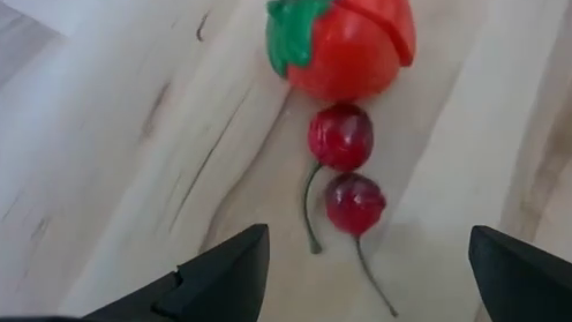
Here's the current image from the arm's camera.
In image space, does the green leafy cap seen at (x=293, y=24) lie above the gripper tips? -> yes
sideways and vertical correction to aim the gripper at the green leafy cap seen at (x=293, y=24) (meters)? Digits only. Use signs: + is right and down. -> (-0.023, -0.059)
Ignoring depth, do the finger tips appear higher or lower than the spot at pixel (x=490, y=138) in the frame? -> lower
